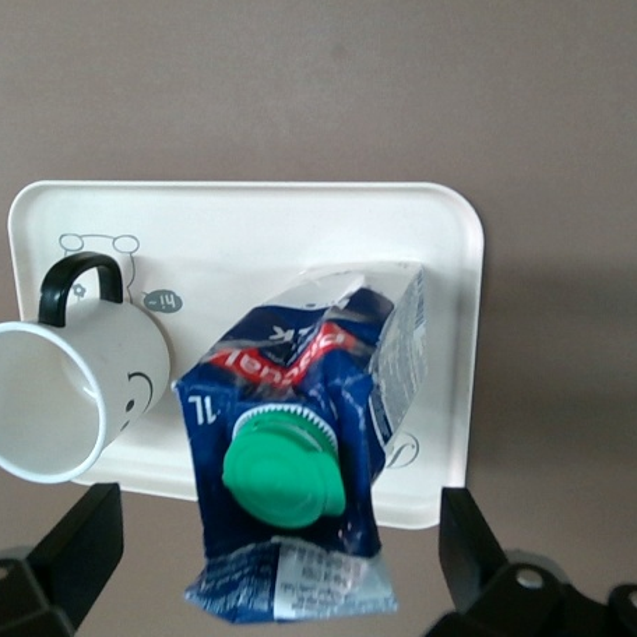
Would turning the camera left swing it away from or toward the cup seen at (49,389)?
toward
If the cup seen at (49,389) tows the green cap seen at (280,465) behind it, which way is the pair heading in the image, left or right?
left
